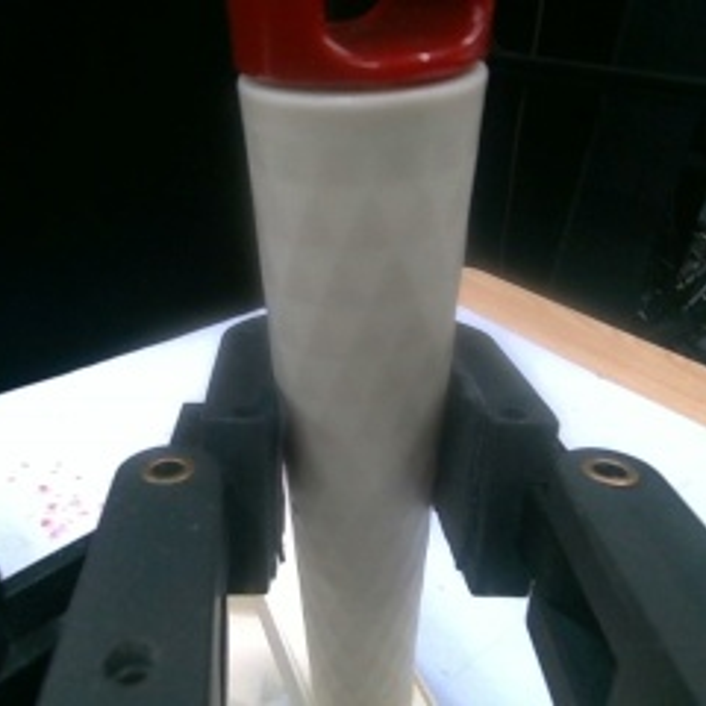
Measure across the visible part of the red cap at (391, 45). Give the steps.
Physical span ≈ 2.5 cm
Endpoints: (233, 45), (486, 45)
Apparent span = 486 - 233 = 253 px
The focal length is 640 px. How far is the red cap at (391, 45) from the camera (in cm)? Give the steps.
Distance from the camera = focal length * physical span / apparent span = 640 * 2.5 / 253 = 6.3 cm
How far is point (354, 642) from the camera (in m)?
0.108
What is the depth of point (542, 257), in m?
1.330
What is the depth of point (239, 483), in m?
0.078
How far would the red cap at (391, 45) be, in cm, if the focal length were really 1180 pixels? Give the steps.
Distance from the camera = focal length * physical span / apparent span = 1180 * 2.5 / 253 = 11.7 cm
